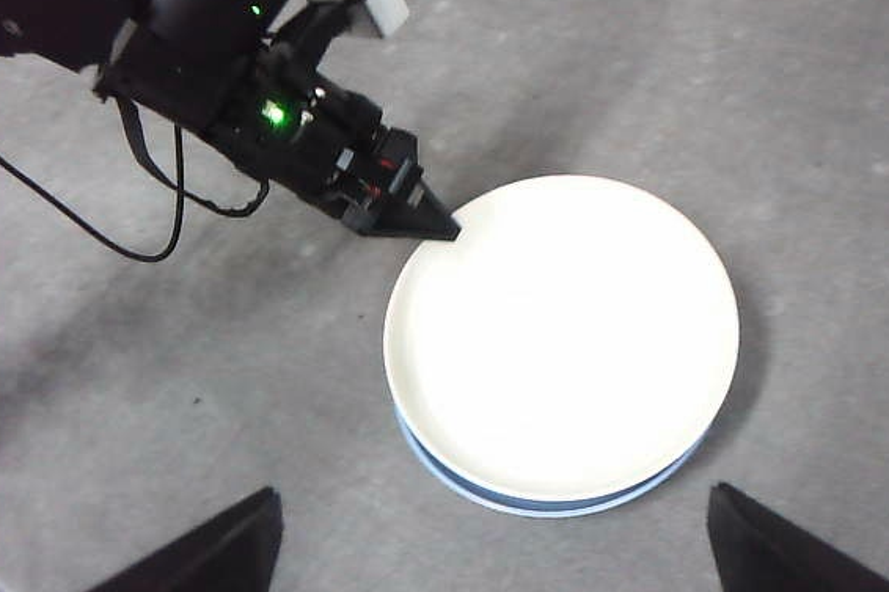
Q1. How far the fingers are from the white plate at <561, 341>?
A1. Something like 310mm.

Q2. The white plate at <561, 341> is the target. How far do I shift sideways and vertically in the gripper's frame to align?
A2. Go 40mm to the right and 85mm down.

